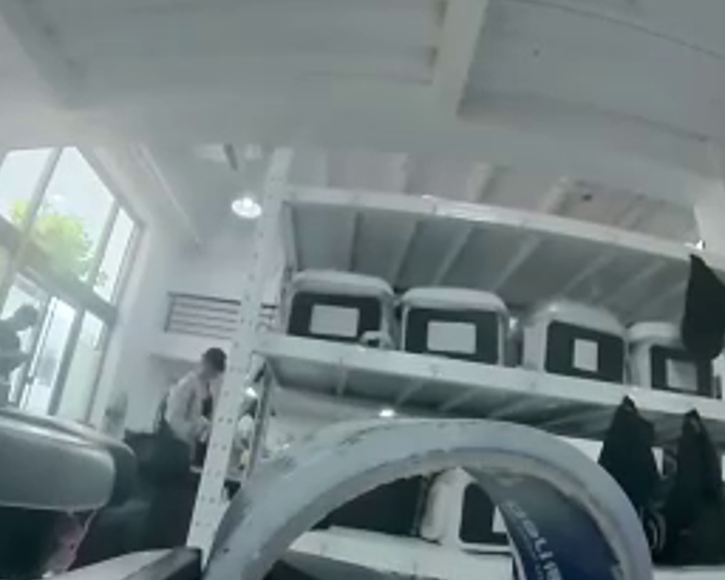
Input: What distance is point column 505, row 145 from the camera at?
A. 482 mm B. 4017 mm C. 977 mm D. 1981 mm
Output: D.
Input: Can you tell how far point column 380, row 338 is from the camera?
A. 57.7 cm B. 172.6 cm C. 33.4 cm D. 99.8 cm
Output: D.
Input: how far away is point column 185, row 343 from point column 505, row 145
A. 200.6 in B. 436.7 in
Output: A.
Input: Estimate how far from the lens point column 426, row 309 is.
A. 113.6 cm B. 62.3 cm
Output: A.
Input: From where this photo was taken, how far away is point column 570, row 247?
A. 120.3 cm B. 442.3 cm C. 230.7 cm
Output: A.
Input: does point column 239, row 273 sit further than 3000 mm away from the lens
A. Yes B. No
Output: A.
